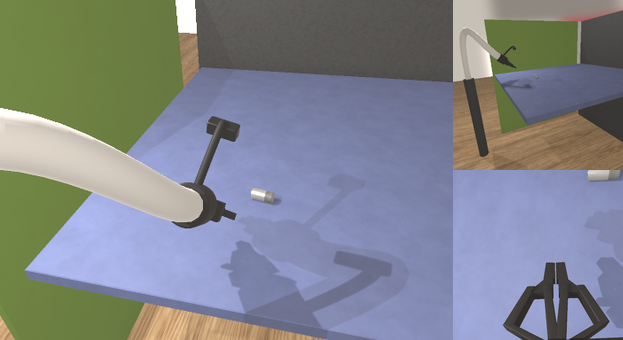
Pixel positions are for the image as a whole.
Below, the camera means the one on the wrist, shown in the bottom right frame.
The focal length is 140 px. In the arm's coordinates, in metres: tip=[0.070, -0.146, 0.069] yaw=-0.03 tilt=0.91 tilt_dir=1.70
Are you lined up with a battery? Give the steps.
Battery: pixel (603, 174)
Spot straight below the gripper: (566, 265)
Error right in the image: about 0.067 m
Error up in the image: about 0.143 m
Image right, in the arm's axes = (cos(yaw), sin(yaw)) = (cos(-0.03), sin(-0.03)) = (1.000, -0.030)
Image up, in the arm's axes = (-sin(yaw), cos(yaw)) = (0.030, 1.000)
Move = error right * image right + error up * image up = 0.067 * (1.000, -0.030) + 0.143 * (0.030, 1.000) = (0.071, 0.141) m
Target = tip + move = (0.070, -0.146) + (0.071, 0.141) = (0.141, -0.005) m
Length of the move = sqrt(0.071^2 + 0.141^2) = 0.158 m
Lined up (within 0.02 m)? 0.158 >= 0.02, so no
